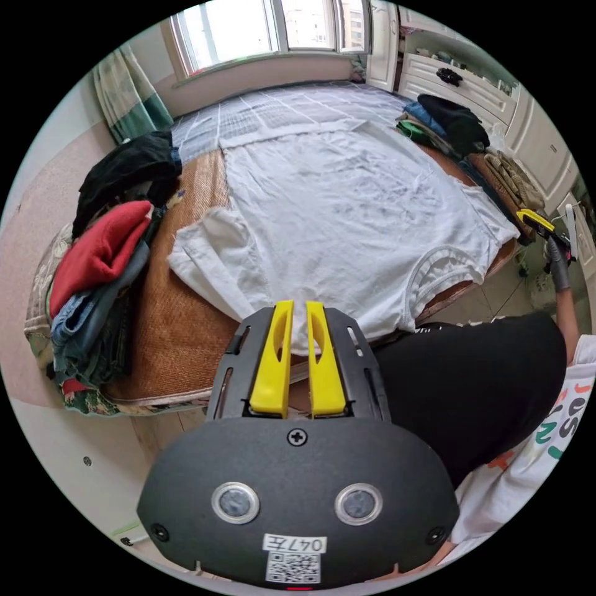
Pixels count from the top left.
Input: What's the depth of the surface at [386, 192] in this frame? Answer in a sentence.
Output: The range from the camera to the surface at [386, 192] is 70.8 centimetres.
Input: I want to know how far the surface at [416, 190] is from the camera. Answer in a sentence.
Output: The surface at [416, 190] is at a depth of 71.9 centimetres.
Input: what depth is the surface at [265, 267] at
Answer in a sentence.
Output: Along the camera's viewing axis, the surface at [265, 267] is 58.3 centimetres out.
